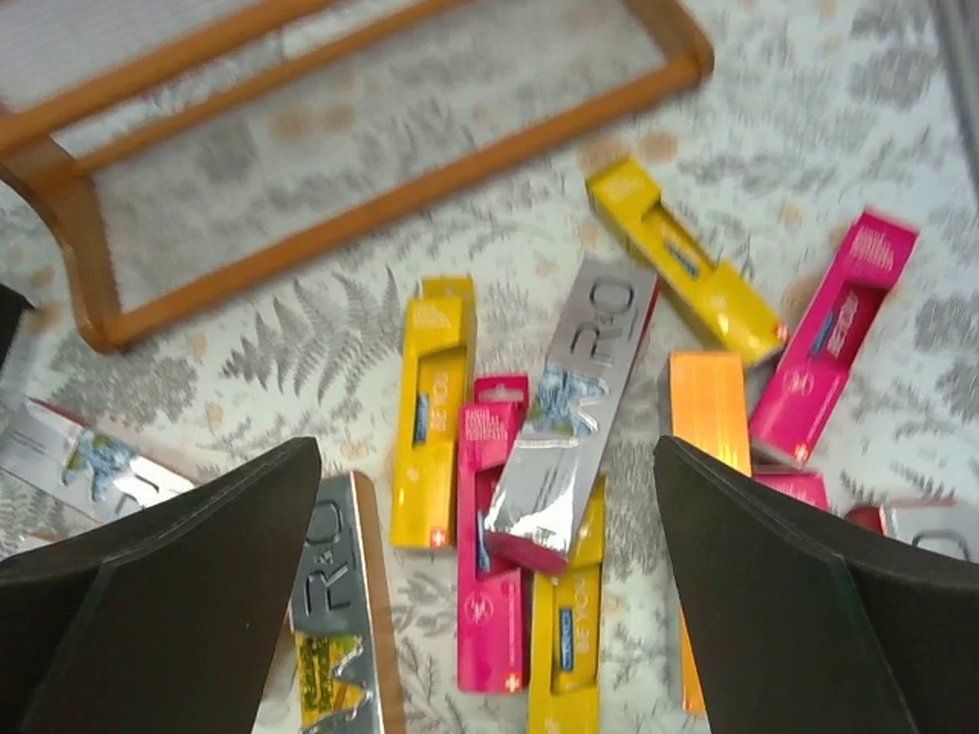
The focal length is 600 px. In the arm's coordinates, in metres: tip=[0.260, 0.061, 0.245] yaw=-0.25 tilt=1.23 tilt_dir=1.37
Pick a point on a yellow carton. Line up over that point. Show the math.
Yellow carton: pixel (439, 320)
Going straight down, the gripper lands at: (535, 522)
Error right in the image ≈ -0.061 m
Error up in the image ≈ 0.134 m
Image right, in the arm's axes = (cos(yaw), sin(yaw)) = (cos(-0.25), sin(-0.25)) = (0.969, -0.247)
Image up, in the arm's axes = (-sin(yaw), cos(yaw)) = (0.247, 0.969)
Move = error right × image right + error up × image up = -0.061 × (0.969, -0.247) + 0.134 × (0.247, 0.969) = (-0.026, 0.145) m
Goal = tip + move = (0.260, 0.061) + (-0.026, 0.145) = (0.234, 0.206) m
Length of the move = √((-0.026)² + 0.145²) = 0.147 m
Lined up to begin with (within 0.02 m)? 0.147 ≥ 0.02, so no
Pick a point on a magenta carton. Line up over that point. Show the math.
Magenta carton: pixel (797, 404)
Going straight down, the gripper lands at: (535, 522)
Error right in the image ≈ 0.145 m
Error up in the image ≈ 0.067 m
Image right, in the arm's axes = (cos(yaw), sin(yaw)) = (cos(-0.25), sin(-0.25)) = (0.969, -0.247)
Image up, in the arm's axes = (-sin(yaw), cos(yaw)) = (0.247, 0.969)
Move = error right × image right + error up × image up = 0.145 × (0.969, -0.247) + 0.067 × (0.247, 0.969) = (0.157, 0.029) m
Goal = tip + move = (0.260, 0.061) + (0.157, 0.029) = (0.417, 0.090) m
Length of the move = √(0.157² + 0.029²) = 0.160 m
Lined up to begin with (within 0.02 m)? 0.160 ≥ 0.02, so no
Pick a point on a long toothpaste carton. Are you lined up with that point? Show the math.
Long toothpaste carton: pixel (548, 474)
Going straight down, the gripper lands at: (535, 522)
Error right in the image ≈ 0.007 m
Error up in the image ≈ 0.025 m
Image right, in the arm's axes = (cos(yaw), sin(yaw)) = (cos(-0.25), sin(-0.25)) = (0.969, -0.247)
Image up, in the arm's axes = (-sin(yaw), cos(yaw)) = (0.247, 0.969)
Move = error right × image right + error up × image up = 0.007 × (0.969, -0.247) + 0.025 × (0.247, 0.969) = (0.013, 0.022) m
Goal = tip + move = (0.260, 0.061) + (0.013, 0.022) = (0.273, 0.083) m
Length of the move = √(0.013² + 0.022²) = 0.026 m
Lined up (within 0.02 m)? 0.026 ≥ 0.02, so no
